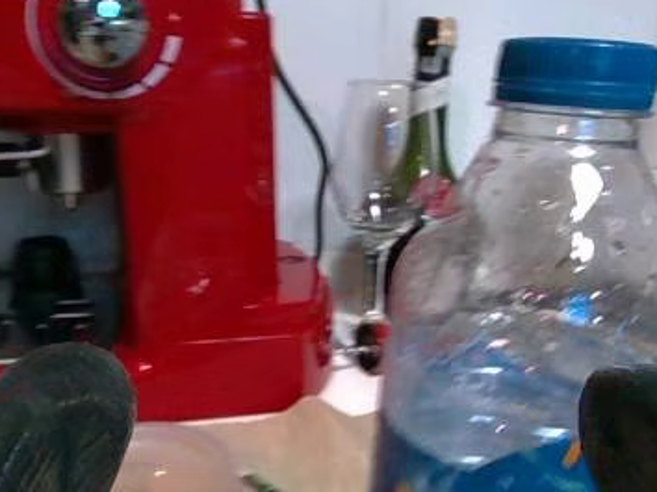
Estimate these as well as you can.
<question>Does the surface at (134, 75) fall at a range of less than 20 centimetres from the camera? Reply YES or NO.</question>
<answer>NO</answer>
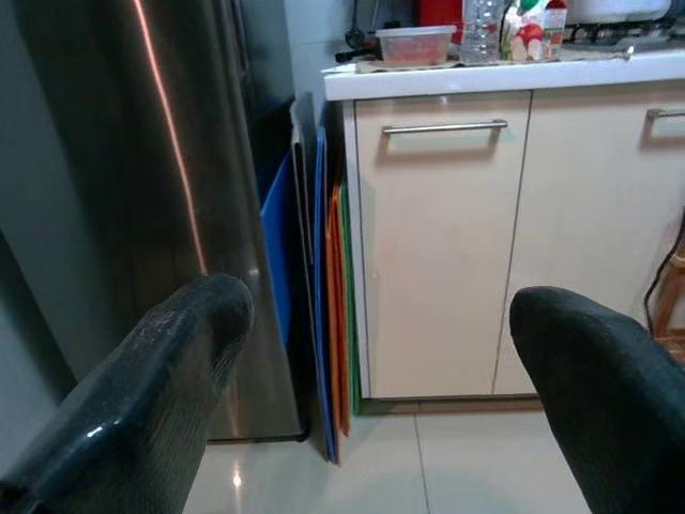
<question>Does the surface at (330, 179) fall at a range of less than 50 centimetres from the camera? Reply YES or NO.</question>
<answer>NO</answer>
